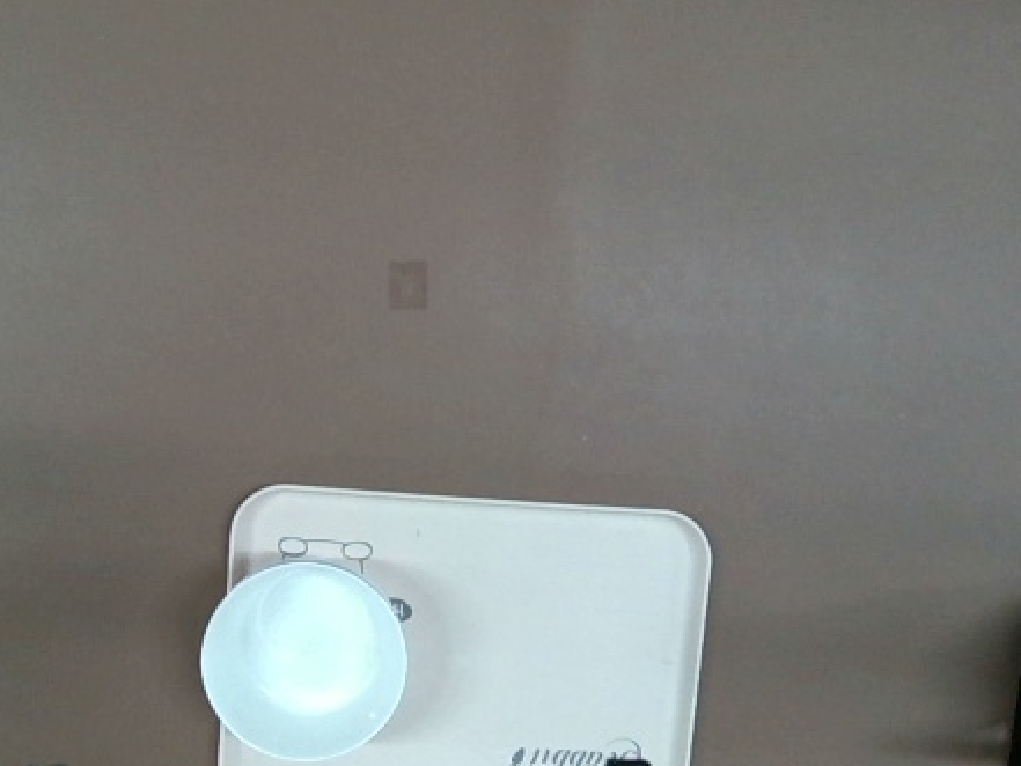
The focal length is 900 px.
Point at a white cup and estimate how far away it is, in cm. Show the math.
Location: (306, 649)
Endpoints: (202, 661), (406, 661)
Apparent size = 406 - 202 = 204 px
Physical size ~ 11.9 cm
Depth = focal length * physical size / apparent size = 900 * 11.9 / 204 = 52.5 cm
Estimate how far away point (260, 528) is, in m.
0.569
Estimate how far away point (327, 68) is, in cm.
54.5
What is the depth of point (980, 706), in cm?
59.8
